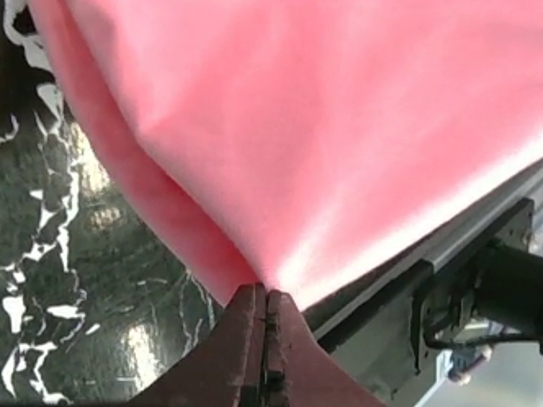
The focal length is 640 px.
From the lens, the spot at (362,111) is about 20.2 centimeters away.
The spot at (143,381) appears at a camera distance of 27.7 centimeters.
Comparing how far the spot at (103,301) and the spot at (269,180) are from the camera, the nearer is the spot at (269,180).
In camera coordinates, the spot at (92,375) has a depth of 25.5 centimeters.
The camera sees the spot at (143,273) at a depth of 26.2 centimeters.
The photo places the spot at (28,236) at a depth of 21.9 centimeters.
